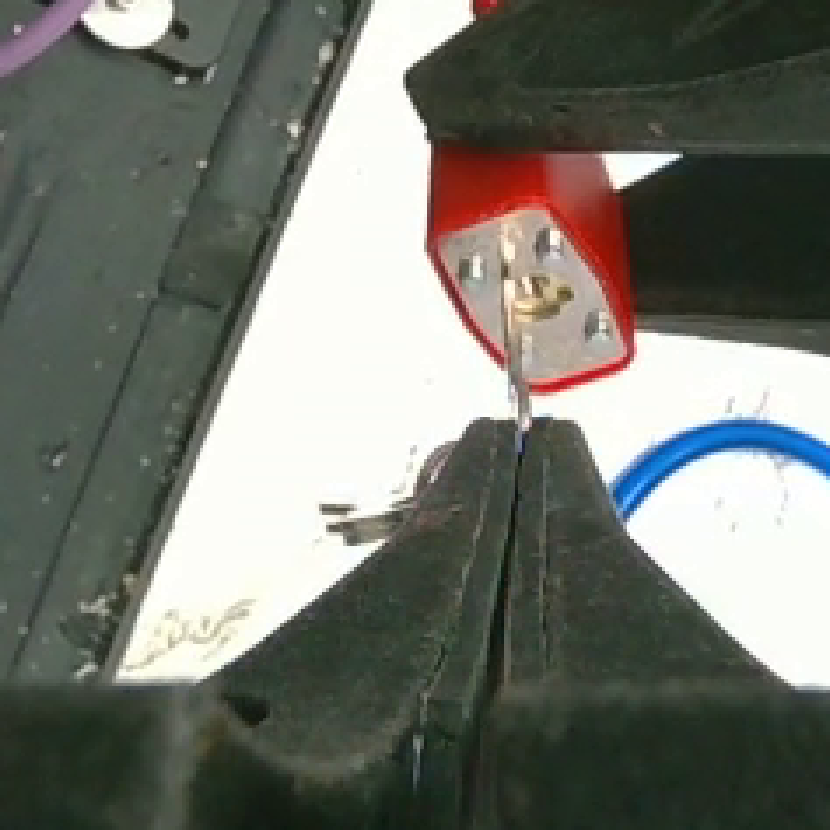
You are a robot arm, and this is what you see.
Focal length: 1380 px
Input: gripper aperture needed for the small red lock block at pixel (530, 222)? Reply in plain English.
Output: About 2.5 centimetres across.
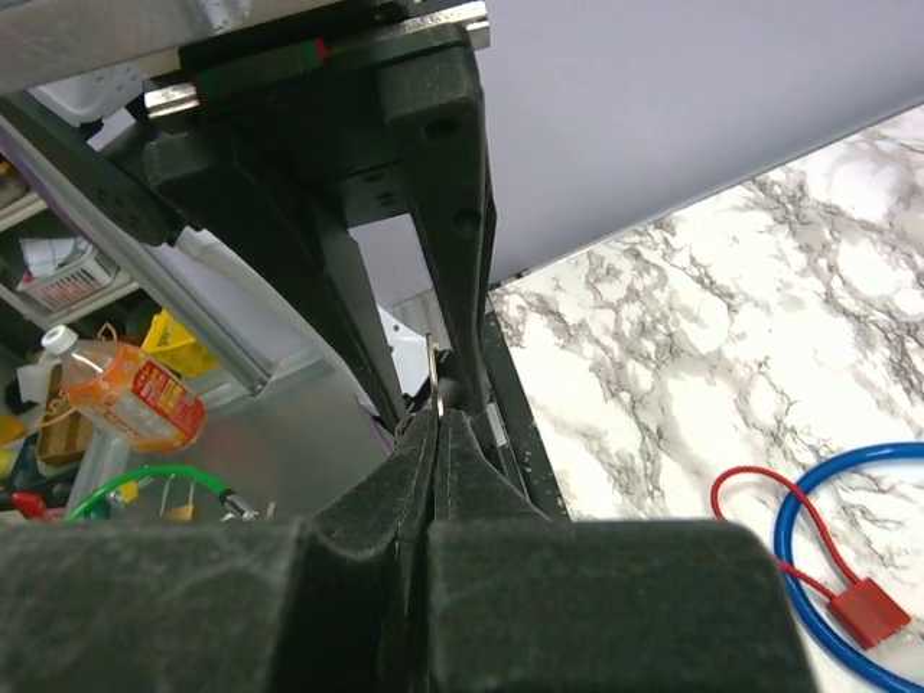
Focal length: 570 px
Input: gripper aperture needed for the bottle at pixel (113, 383)? Reply in plain English.
Output: About 10.0 centimetres across.
